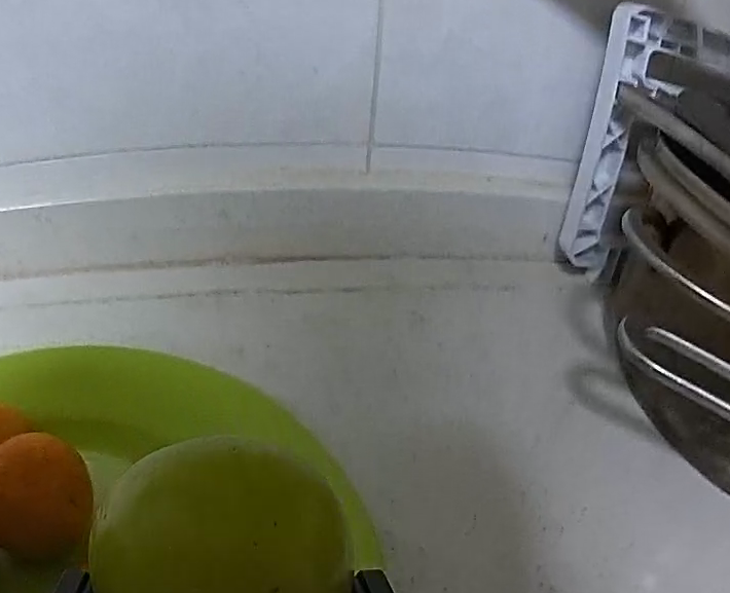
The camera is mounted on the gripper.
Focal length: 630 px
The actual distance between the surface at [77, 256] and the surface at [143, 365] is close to 11.4 cm.
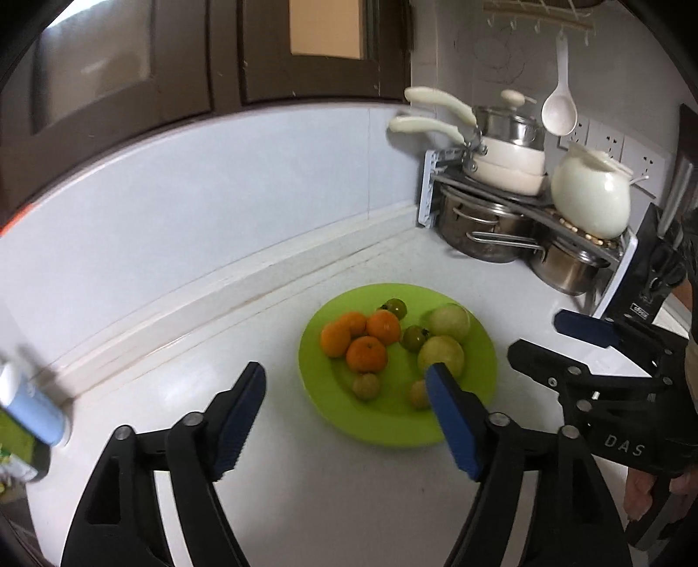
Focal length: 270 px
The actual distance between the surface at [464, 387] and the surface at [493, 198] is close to 30.9 cm.
